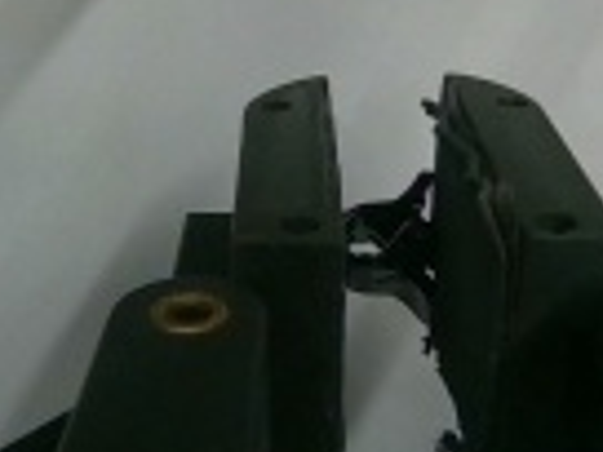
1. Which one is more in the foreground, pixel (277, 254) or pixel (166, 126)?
Going with pixel (277, 254).
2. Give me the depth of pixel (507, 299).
Estimated at 0.078 m.
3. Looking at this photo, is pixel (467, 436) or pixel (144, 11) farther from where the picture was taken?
Pixel (144, 11) is further away.
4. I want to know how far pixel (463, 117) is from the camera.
That's 0.095 m.
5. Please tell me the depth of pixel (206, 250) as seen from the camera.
Roughly 0.090 m from the viewpoint.
